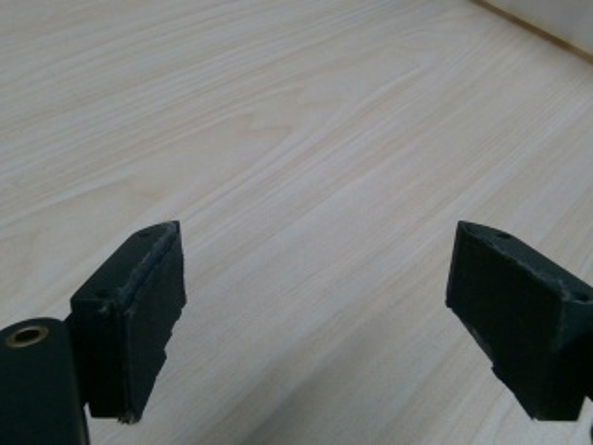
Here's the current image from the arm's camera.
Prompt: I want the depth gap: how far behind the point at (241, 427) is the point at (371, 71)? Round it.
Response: ~13cm

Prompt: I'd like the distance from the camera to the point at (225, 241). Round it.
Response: ~17cm

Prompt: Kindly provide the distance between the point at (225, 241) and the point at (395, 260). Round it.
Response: ~8cm

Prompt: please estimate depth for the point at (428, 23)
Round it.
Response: ~31cm

